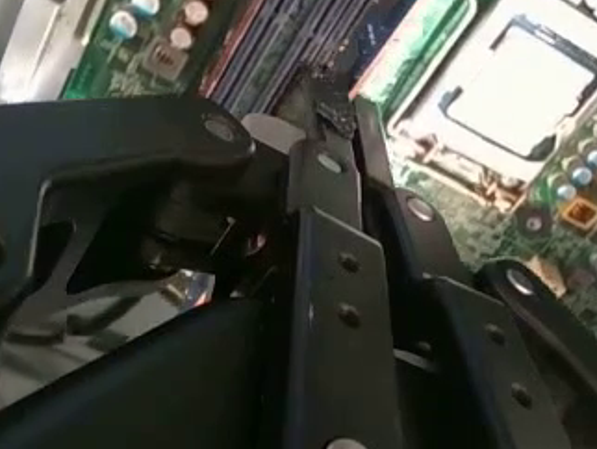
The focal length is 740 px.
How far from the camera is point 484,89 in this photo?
0.704ft

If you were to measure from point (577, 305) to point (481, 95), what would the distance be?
10.0 centimetres

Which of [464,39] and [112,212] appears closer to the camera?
[112,212]

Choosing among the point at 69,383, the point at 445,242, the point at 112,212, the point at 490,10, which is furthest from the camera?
the point at 490,10

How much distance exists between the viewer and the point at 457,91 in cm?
21.6

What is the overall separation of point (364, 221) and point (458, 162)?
0.114 m

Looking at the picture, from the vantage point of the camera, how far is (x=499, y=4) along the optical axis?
0.199 meters

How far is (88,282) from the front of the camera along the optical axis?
0.102m

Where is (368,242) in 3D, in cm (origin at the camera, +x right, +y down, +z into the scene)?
(1.0, 0.2, 10.6)

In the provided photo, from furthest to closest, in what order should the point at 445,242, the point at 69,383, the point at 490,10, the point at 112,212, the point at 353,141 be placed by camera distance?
the point at 490,10
the point at 353,141
the point at 445,242
the point at 112,212
the point at 69,383

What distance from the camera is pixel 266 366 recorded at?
0.081m

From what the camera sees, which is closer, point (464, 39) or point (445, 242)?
point (445, 242)

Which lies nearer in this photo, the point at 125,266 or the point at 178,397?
the point at 178,397

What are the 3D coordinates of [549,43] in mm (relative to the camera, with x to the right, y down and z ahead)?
(72, -52, 206)

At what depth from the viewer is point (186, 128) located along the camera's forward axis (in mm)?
110

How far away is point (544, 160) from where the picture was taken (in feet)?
0.749

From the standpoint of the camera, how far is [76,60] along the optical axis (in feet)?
0.743

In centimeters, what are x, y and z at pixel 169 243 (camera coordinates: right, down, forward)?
(-1.9, 0.3, 11.0)

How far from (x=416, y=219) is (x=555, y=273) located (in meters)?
0.145

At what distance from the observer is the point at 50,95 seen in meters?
0.234

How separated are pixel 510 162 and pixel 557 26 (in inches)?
1.79

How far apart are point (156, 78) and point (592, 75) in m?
0.130

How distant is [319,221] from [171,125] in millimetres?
26
